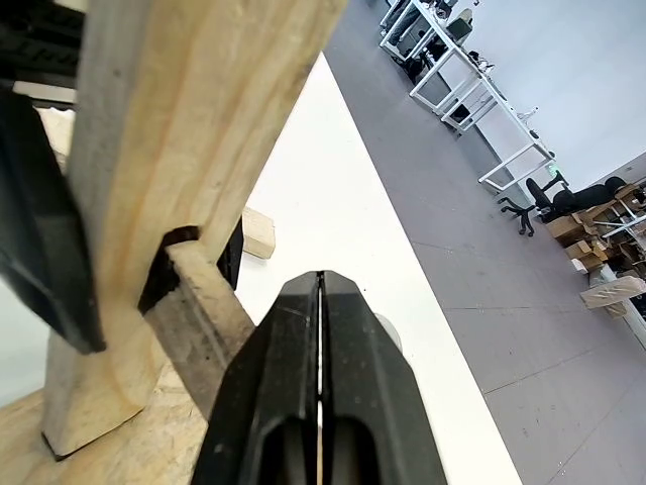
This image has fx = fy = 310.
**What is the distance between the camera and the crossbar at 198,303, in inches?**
The crossbar at 198,303 is at a depth of 3.0 inches.

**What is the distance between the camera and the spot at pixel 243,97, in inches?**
The spot at pixel 243,97 is at a depth of 2.2 inches.

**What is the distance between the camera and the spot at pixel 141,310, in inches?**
The spot at pixel 141,310 is at a depth of 3.5 inches.

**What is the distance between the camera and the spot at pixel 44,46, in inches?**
The spot at pixel 44,46 is at a depth of 2.6 inches.

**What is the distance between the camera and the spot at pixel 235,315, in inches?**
The spot at pixel 235,315 is at a depth of 3.2 inches.

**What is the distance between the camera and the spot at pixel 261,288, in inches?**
The spot at pixel 261,288 is at a depth of 9.7 inches.

